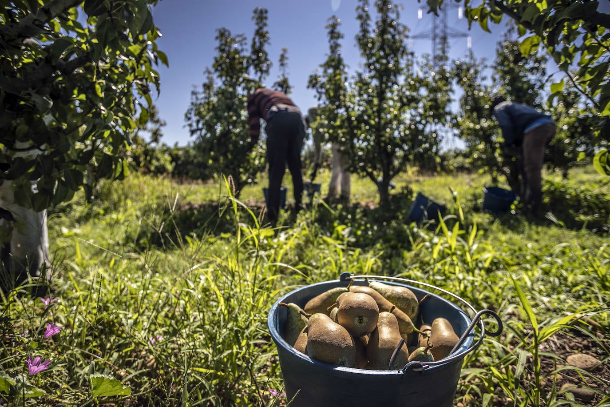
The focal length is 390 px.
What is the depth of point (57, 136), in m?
0.671
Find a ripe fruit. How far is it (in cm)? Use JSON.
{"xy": [357, 313], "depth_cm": 57.0}
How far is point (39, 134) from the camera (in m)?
0.655
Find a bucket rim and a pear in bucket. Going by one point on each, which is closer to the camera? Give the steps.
Bucket rim: pixel (381, 373), depth ≈ 48.8 cm
Pear in bucket: pixel (386, 344), depth ≈ 56.3 cm
Compare the depths: 48.8 < 56.3
Answer: bucket rim
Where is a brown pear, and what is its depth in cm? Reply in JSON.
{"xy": [390, 309], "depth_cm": 64.3}
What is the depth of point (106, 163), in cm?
76.4
